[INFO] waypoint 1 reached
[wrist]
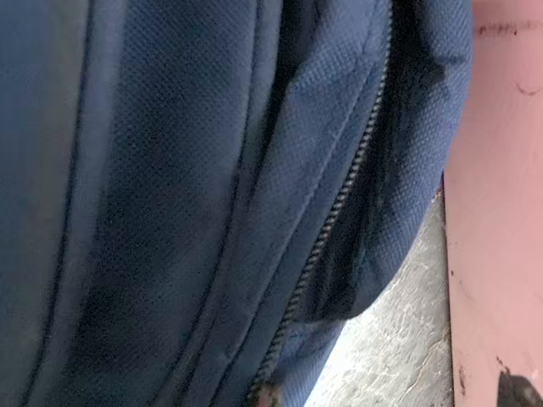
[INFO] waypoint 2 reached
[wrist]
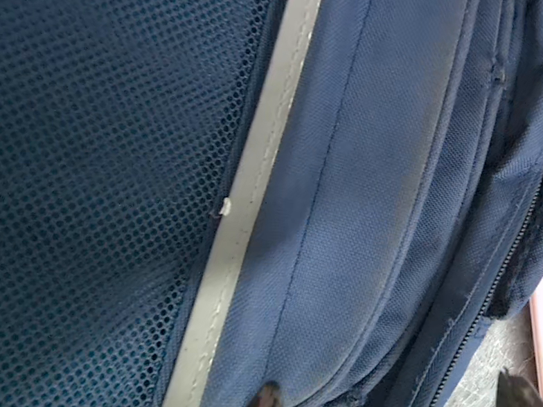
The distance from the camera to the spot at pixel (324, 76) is 127 millimeters.
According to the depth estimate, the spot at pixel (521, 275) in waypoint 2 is 162 millimeters from the camera.
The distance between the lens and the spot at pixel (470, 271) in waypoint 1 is 155 millimeters.
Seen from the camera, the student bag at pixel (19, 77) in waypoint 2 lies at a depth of 111 millimeters.
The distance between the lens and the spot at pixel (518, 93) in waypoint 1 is 107 millimeters.
